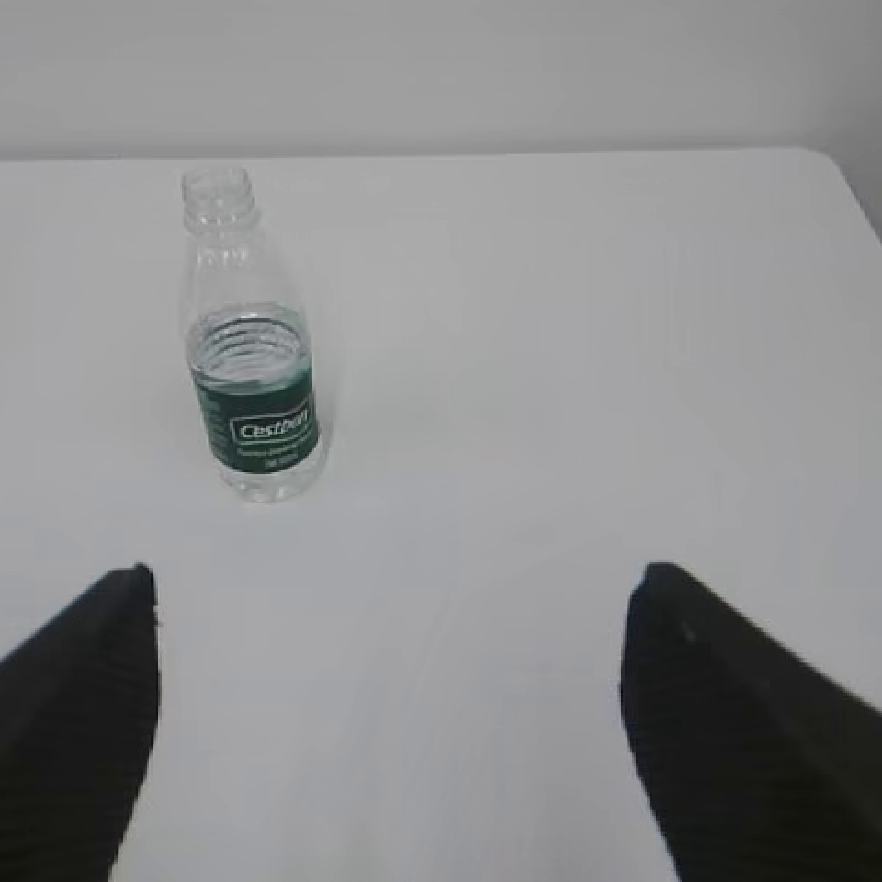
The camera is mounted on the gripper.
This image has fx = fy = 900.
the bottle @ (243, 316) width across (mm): 57
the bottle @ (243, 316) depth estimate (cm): 40.4
